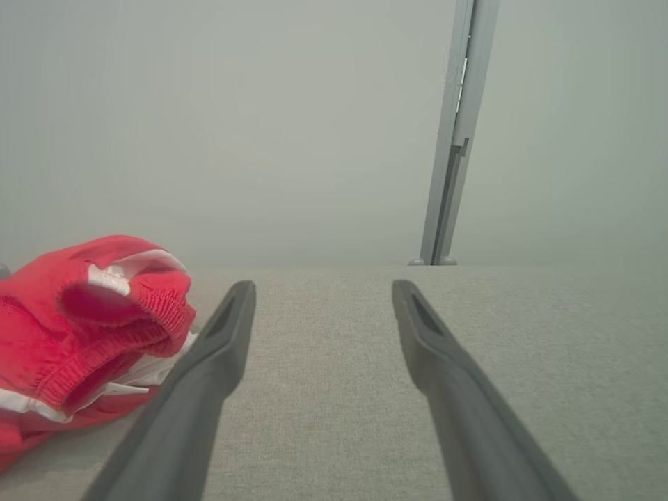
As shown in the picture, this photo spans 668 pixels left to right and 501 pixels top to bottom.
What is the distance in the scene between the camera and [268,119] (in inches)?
24.06

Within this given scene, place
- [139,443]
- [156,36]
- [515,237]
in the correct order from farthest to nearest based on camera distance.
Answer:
1. [515,237]
2. [156,36]
3. [139,443]

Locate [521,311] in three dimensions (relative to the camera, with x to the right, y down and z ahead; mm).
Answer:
(200, 65, 369)

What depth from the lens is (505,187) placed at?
706 millimetres

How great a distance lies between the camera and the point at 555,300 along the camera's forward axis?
0.394 m

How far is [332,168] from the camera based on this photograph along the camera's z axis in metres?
0.659

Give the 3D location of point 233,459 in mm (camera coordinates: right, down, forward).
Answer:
(-63, 131, 214)

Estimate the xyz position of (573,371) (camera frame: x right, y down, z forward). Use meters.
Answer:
(0.199, 0.101, 0.286)

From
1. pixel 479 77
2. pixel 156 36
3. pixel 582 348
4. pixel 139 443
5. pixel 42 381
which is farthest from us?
pixel 479 77

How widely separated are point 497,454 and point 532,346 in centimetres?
30.4

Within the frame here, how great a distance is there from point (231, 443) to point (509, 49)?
72.3cm

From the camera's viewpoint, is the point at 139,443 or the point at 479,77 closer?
the point at 139,443

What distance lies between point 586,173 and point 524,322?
527 millimetres

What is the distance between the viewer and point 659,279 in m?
0.467

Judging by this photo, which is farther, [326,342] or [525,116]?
[525,116]

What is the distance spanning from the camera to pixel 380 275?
446 mm

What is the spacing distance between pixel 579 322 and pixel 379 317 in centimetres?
20.8

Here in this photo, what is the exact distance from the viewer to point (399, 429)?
0.768ft

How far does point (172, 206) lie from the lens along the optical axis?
0.665 metres

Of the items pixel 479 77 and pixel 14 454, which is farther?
pixel 479 77

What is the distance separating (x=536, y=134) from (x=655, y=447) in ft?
1.949

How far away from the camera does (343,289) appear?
1.340 ft

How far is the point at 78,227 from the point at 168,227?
178 millimetres
